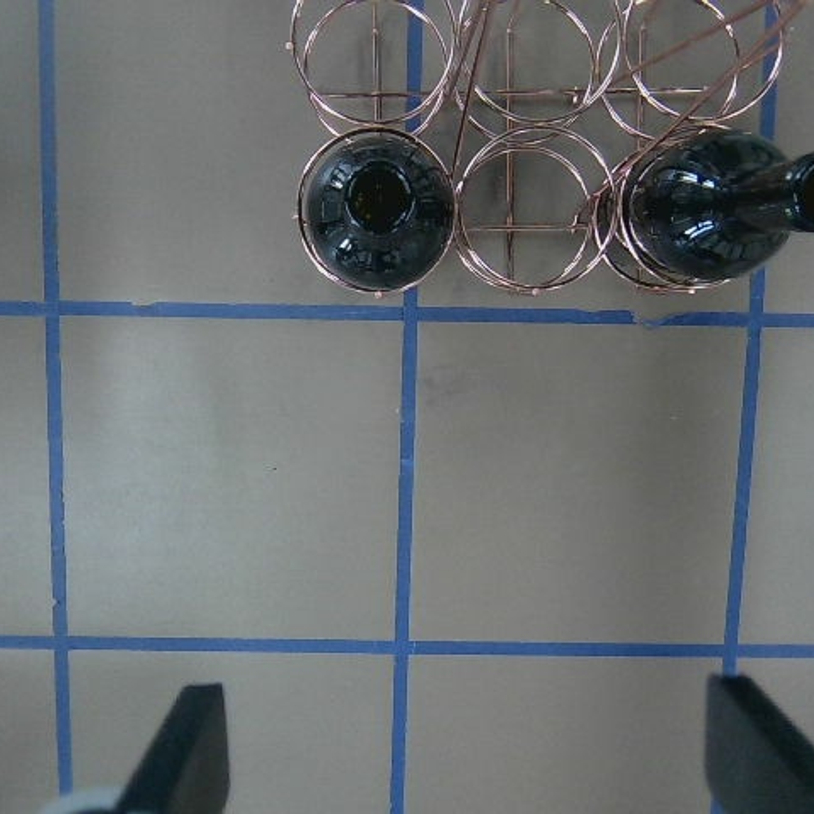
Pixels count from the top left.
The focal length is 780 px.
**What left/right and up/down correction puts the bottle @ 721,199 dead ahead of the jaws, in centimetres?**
Right by 12.8 cm, then up by 13.3 cm.

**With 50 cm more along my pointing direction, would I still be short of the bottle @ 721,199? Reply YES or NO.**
NO.

